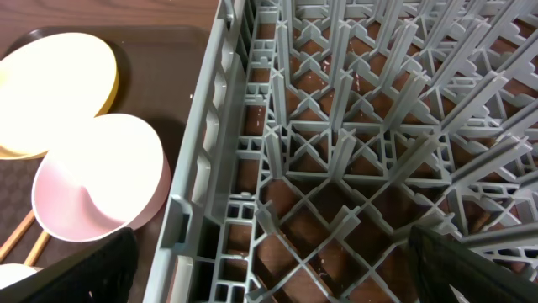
Operator: Against the white-pink bowl seen at (97, 180), is the grey rack seen at (353, 143) positioned right or left in this shot?
A) left
B) right
Robot: B) right
Operator: From the camera's point of view, does the white-pink bowl seen at (97, 180) need to move closer or farther to get to the grey rack seen at (353, 143)?
A) closer
B) farther
Robot: A) closer
